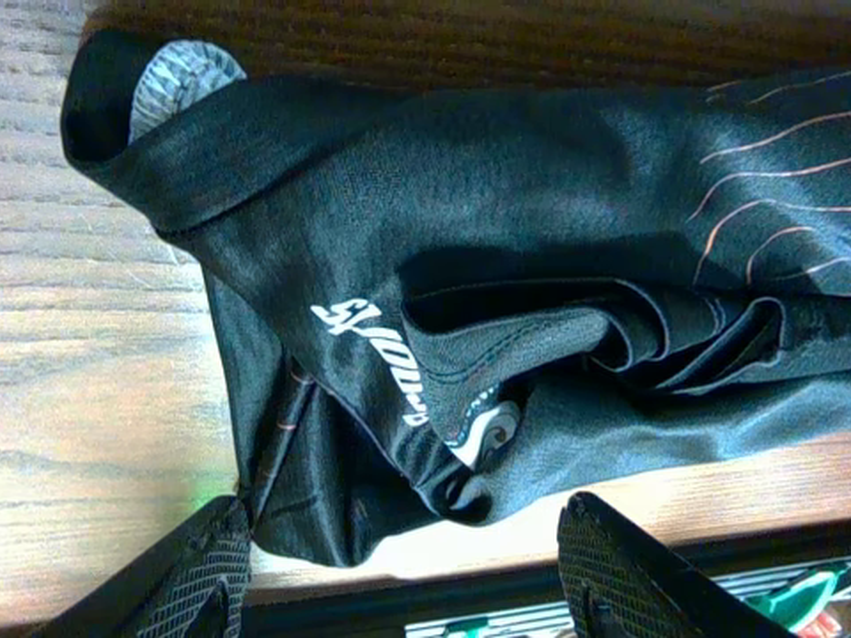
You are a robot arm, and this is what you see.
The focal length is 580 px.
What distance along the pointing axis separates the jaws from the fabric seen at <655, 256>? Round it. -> 0.04 meters
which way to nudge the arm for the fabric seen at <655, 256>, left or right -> right
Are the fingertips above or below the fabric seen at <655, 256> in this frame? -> below
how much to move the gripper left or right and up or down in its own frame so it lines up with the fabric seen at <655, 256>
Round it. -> right 0.05 meters, up 0.03 meters
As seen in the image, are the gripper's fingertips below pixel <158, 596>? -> no
